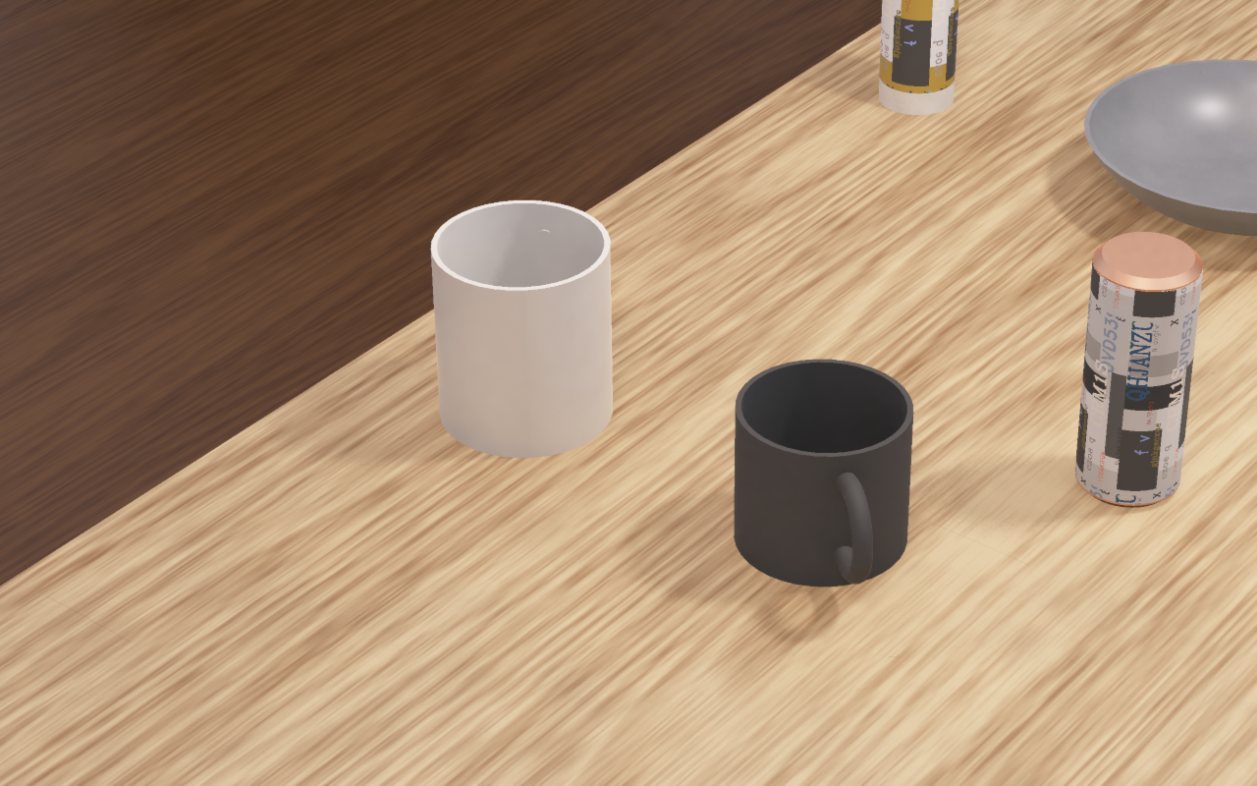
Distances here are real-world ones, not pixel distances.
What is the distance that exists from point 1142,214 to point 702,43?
206.4cm

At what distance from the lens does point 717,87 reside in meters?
3.696

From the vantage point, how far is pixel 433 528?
59.59 inches

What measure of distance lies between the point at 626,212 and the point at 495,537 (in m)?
0.333

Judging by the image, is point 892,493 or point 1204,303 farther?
point 1204,303

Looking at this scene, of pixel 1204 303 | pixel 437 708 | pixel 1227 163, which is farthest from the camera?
pixel 1227 163

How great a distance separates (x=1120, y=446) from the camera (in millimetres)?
1499

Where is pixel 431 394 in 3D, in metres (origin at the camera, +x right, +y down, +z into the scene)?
(-0.105, 0.001, 1.617)

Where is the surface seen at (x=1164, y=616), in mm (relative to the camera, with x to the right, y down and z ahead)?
(256, 107, 1446)

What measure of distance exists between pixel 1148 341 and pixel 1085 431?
2.76 inches

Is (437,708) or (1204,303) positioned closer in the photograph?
(437,708)

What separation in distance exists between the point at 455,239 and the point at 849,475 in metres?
0.271

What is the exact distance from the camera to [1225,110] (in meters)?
1.841

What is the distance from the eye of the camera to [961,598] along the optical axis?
4.789 feet

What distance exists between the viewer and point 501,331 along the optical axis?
60.02 inches

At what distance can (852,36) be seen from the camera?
380.9 centimetres

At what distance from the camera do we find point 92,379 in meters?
3.156
